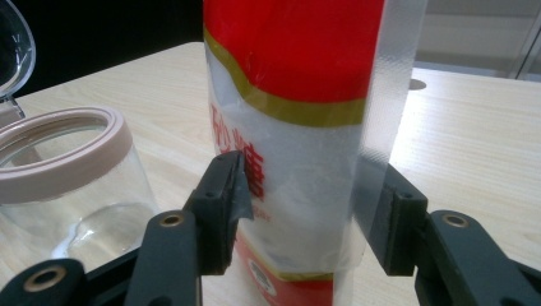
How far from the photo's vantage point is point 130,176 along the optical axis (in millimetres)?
174

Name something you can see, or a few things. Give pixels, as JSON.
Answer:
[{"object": "clear glass jar", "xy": [64, 172]}]

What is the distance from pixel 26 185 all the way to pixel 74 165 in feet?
0.07

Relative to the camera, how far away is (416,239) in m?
0.07

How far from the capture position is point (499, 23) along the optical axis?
1043mm

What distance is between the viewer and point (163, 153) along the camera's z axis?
12.08 inches

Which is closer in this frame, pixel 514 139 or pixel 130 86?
pixel 514 139

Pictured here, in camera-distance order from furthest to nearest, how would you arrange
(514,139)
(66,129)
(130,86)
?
(130,86), (514,139), (66,129)

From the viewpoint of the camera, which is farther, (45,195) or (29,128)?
(29,128)

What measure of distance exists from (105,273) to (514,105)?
45.0 centimetres

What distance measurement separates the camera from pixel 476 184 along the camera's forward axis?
0.769ft

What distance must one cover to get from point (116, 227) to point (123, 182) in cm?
3.4

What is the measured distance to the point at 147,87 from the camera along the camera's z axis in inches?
18.63

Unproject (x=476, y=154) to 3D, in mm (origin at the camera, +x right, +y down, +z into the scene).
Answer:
(200, 2, 267)

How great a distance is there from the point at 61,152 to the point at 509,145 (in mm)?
389

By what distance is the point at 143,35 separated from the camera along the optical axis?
1.00m

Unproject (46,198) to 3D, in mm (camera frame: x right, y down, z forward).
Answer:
(-113, 23, 139)

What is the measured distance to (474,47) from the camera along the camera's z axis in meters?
1.14
